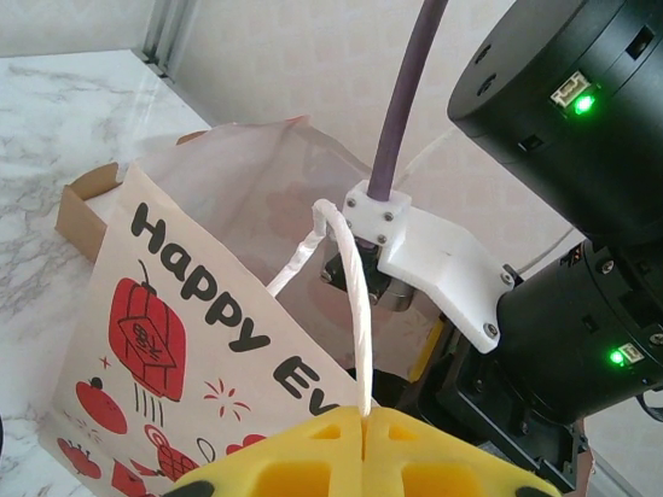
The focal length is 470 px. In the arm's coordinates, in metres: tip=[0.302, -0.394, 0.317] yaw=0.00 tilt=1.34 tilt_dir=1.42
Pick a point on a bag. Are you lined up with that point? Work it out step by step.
Bag: pixel (188, 367)
Where the gripper would land if lowered vertically: below the picture
Error right in the picture ≈ -0.024 m
Error up in the picture ≈ 0.066 m
Picture right, in the arm's axes = (cos(yaw), sin(yaw)) = (cos(0.00), sin(0.00)) = (1.000, 0.000)
Picture up, in the arm's axes = (-sin(yaw), cos(yaw)) = (0.000, 1.000)
Move = error right × picture right + error up × picture up = -0.024 × (1.000, 0.000) + 0.066 × (0.000, 1.000) = (-0.024, 0.066) m
Target = tip + move = (0.302, -0.394) + (-0.024, 0.066) = (0.278, -0.328) m
Length of the move = √((-0.024)² + 0.066²) = 0.070 m
Lined up (within 0.02 m)? 0.070 ≥ 0.02, so no
